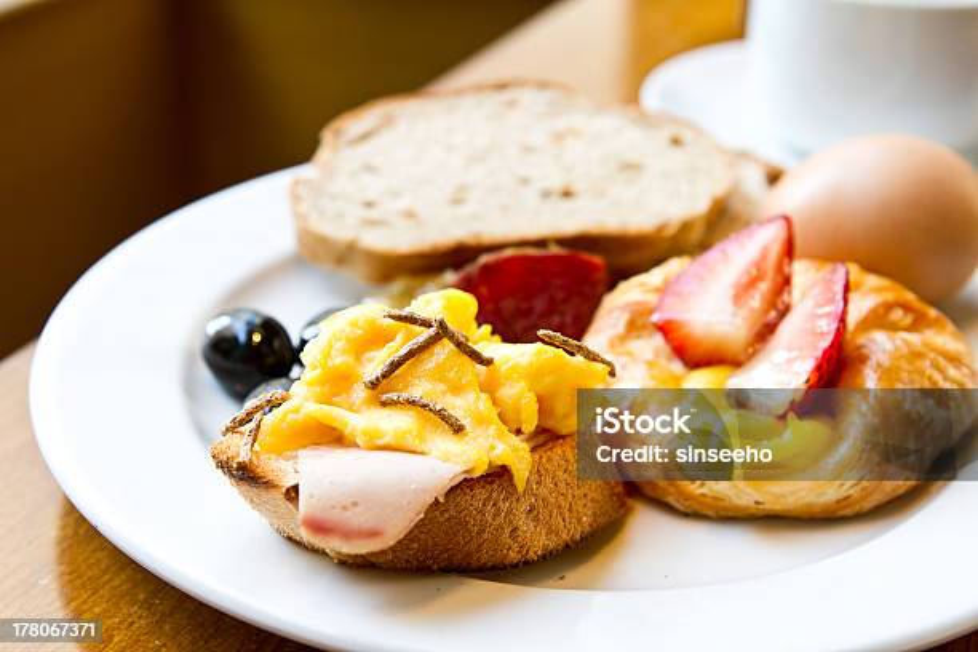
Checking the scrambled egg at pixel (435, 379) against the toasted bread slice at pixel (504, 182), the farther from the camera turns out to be the toasted bread slice.
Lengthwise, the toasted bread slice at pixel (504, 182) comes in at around 12 centimeters.
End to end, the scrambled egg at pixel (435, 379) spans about 6 centimeters.
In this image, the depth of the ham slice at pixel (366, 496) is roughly 33 centimeters.
